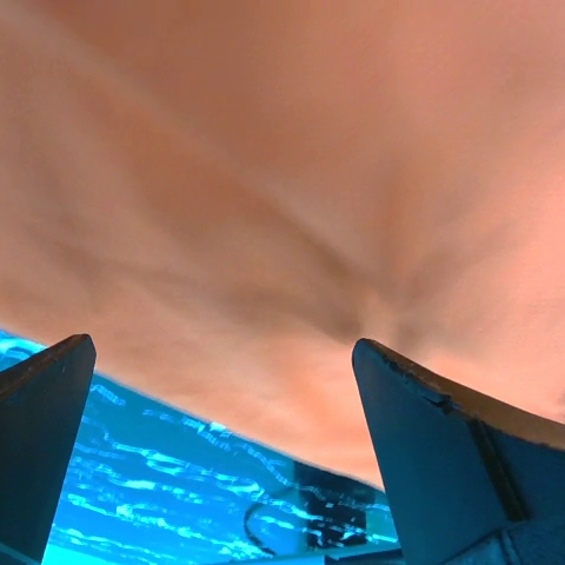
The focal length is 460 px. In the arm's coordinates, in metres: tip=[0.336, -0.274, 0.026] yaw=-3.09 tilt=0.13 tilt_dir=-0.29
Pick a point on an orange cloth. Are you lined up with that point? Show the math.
Orange cloth: at (231, 188)
Where the gripper would land: (228, 313)
Error right in the picture ≈ 0.001 m
Error up in the picture ≈ 0.052 m
Picture right, in the arm's axes = (cos(yaw), sin(yaw)) = (cos(-3.09), sin(-3.09)) = (-0.999, -0.052)
Picture up, in the arm's axes = (-sin(yaw), cos(yaw)) = (0.052, -0.999)
Move = error right × picture right + error up × picture up = 0.001 × (-0.999, -0.052) + 0.052 × (0.052, -0.999) = (0.002, -0.052) m
Target = tip + move = (0.336, -0.274) + (0.002, -0.052) = (0.338, -0.326) m
Distance to move = √(0.002² + (-0.052)²) = 0.052 m
Lined up (within 0.02 m)? 0.052 ≥ 0.02, so no
